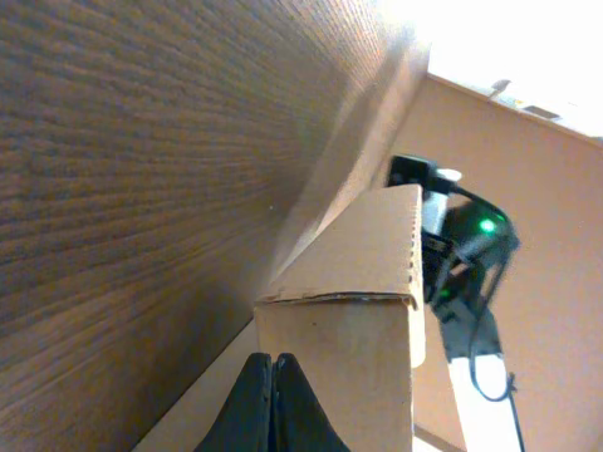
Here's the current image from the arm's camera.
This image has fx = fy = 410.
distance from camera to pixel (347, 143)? 0.341 m
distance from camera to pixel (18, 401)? 0.090 m
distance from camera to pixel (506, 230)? 0.434 m
